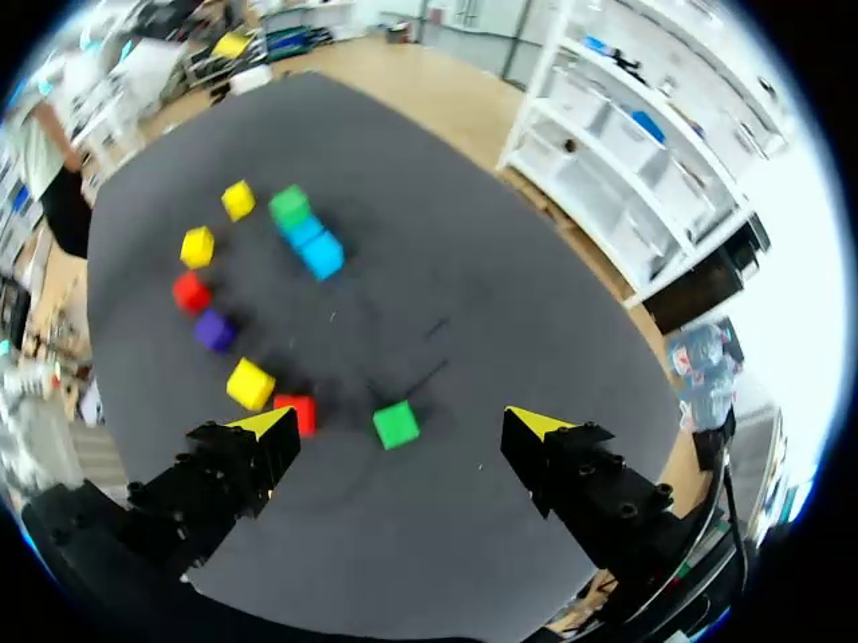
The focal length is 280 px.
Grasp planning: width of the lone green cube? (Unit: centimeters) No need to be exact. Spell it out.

Three centimetres

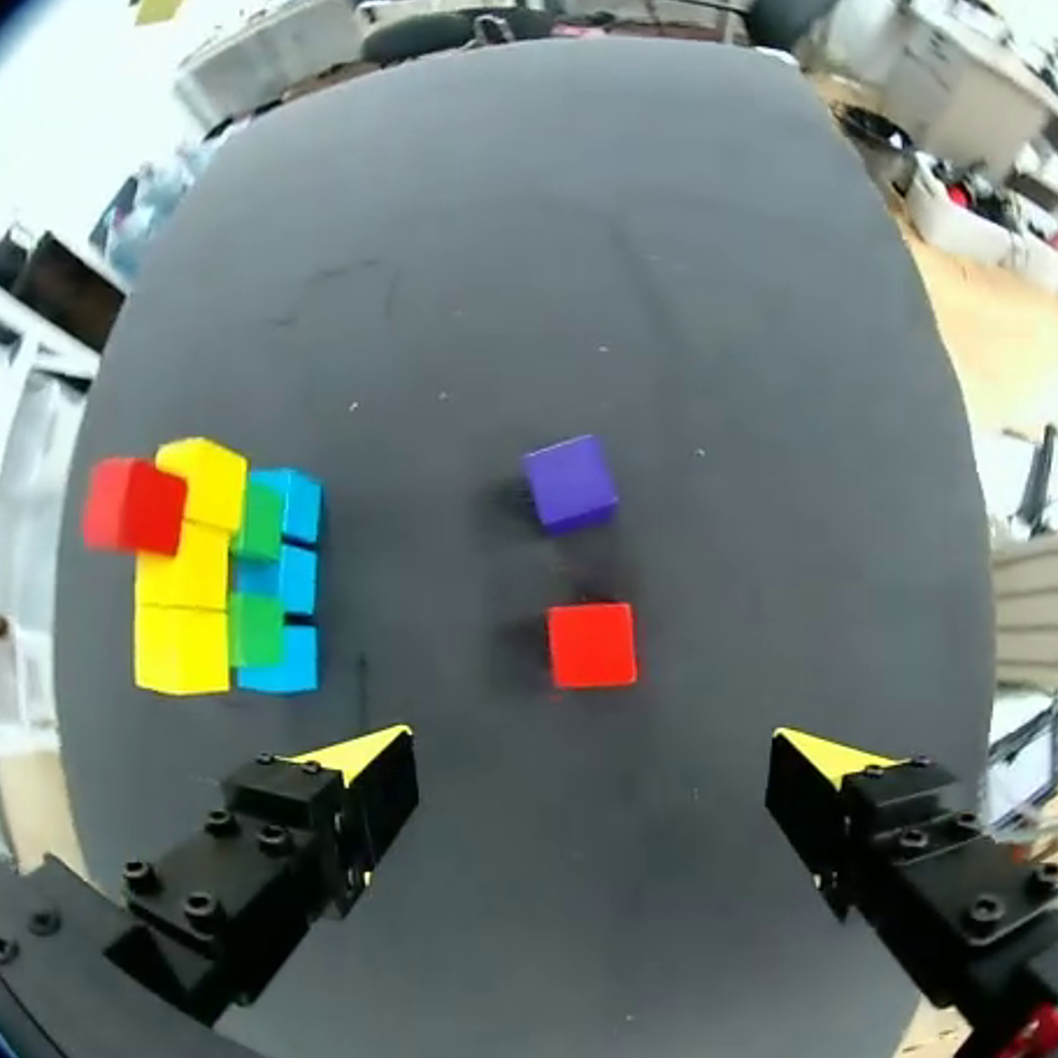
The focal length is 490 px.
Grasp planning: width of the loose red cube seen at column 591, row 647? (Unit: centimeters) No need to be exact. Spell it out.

Three centimetres

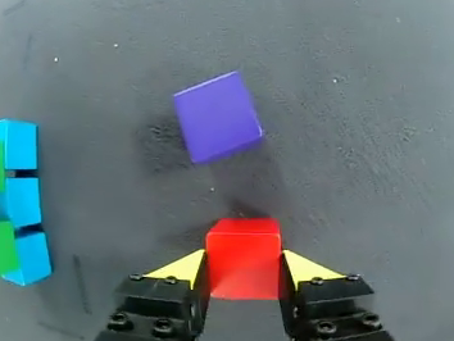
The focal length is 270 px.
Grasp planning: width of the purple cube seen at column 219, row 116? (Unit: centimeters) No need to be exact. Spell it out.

Three centimetres

